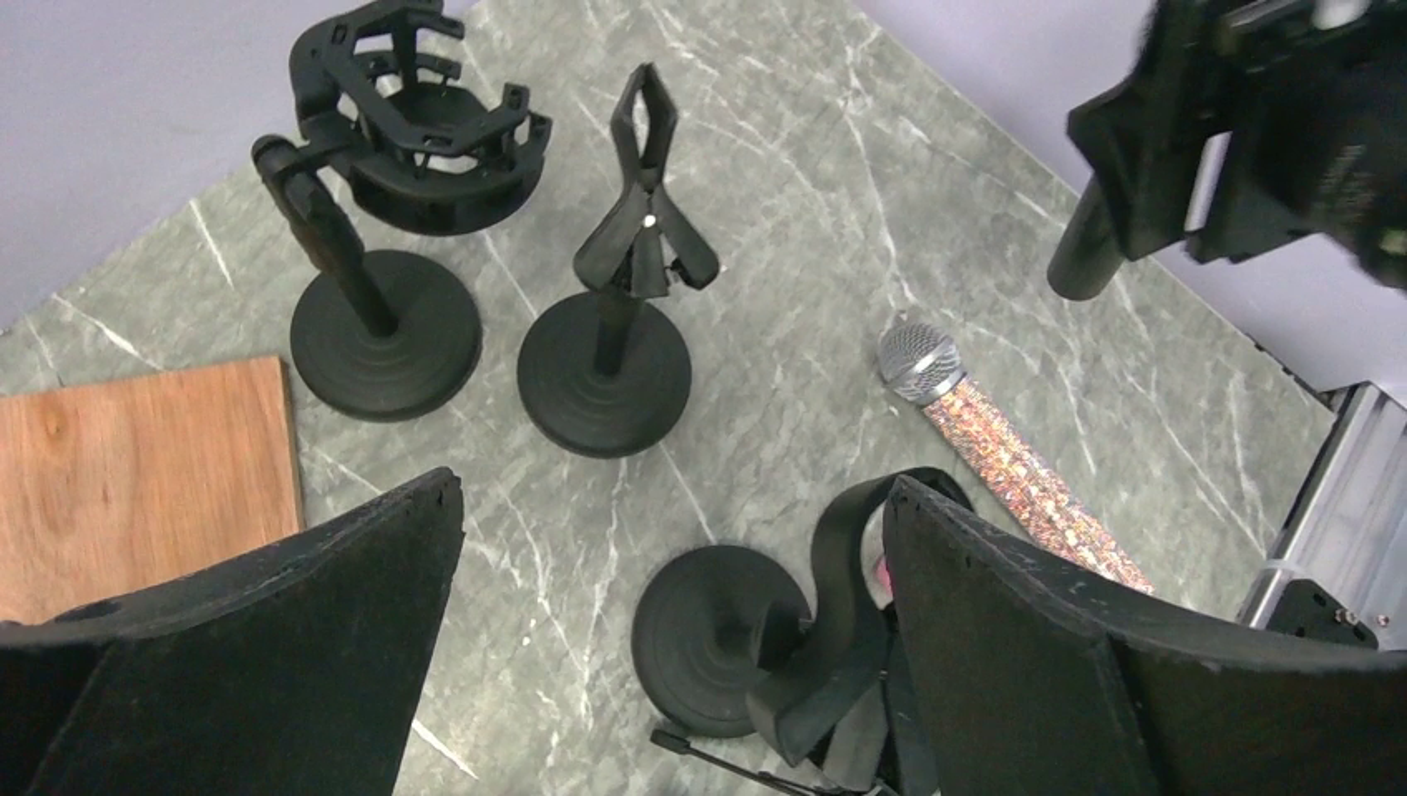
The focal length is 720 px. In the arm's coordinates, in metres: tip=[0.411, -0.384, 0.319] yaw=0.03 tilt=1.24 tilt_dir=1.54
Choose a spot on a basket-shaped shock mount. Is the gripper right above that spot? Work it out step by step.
Basket-shaped shock mount: at (445, 209)
Going straight down, the gripper lands at: (598, 599)
Error right in the picture ≈ -0.080 m
Error up in the picture ≈ 0.137 m
Picture right, in the arm's axes = (cos(yaw), sin(yaw)) = (cos(0.03), sin(0.03)) = (1.000, 0.030)
Picture up, in the arm's axes = (-sin(yaw), cos(yaw)) = (-0.030, 1.000)
Move = error right × picture right + error up × picture up = -0.080 × (1.000, 0.030) + 0.137 × (-0.030, 1.000) = (-0.084, 0.135) m
Target = tip + move = (0.411, -0.384) + (-0.084, 0.135) = (0.327, -0.249) m
Length of the move = √((-0.084)² + 0.135²) = 0.159 m
Lined up (within 0.02 m)? 0.159 ≥ 0.02, so no
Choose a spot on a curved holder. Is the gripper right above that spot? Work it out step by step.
Curved holder: at (730, 639)
Going straight down, the gripper lands at: (598, 599)
Error right in the picture ≈ 0.075 m
Error up in the picture ≈ -0.021 m
Picture right, in the arm's axes = (cos(yaw), sin(yaw)) = (cos(0.03), sin(0.03)) = (1.000, 0.030)
Picture up, in the arm's axes = (-sin(yaw), cos(yaw)) = (-0.030, 1.000)
Move = error right × picture right + error up × picture up = 0.075 × (1.000, 0.030) + (-0.021) × (-0.030, 1.000) = (0.076, -0.019) m
Target = tip + move = (0.411, -0.384) + (0.076, -0.019) = (0.487, -0.403) m
Length of the move = √(0.076² + (-0.019)²) = 0.078 m
Lined up (within 0.02 m)? 0.078 ≥ 0.02, so no
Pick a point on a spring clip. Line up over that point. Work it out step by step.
Spring clip: at (654, 211)
Going straight down, the gripper lands at: (598, 599)
Error right in the picture ≈ 0.000 m
Error up in the picture ≈ 0.113 m
Picture right, in the arm's axes = (cos(yaw), sin(yaw)) = (cos(0.03), sin(0.03)) = (1.000, 0.030)
Picture up, in the arm's axes = (-sin(yaw), cos(yaw)) = (-0.030, 1.000)
Move = error right × picture right + error up × picture up = 0.000 × (1.000, 0.030) + 0.113 × (-0.030, 1.000) = (-0.003, 0.113) m
Target = tip + move = (0.411, -0.384) + (-0.003, 0.113) = (0.408, -0.271) m
Length of the move = √((-0.003)² + 0.113²) = 0.113 m
Lined up before moving (within 0.02 m)? 0.113 ≥ 0.02, so no
